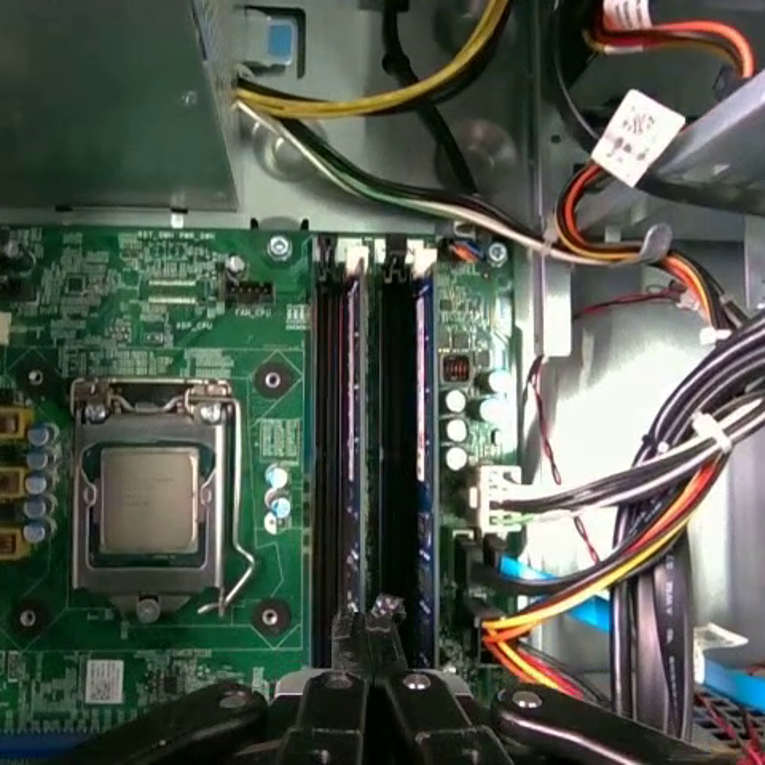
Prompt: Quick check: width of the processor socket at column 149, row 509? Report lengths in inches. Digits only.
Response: 1.2

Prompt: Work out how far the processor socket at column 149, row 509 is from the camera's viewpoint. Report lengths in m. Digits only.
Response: 0.194

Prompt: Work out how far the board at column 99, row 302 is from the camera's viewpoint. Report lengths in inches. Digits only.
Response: 8.0

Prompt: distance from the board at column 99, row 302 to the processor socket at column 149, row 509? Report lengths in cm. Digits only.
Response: 6.8

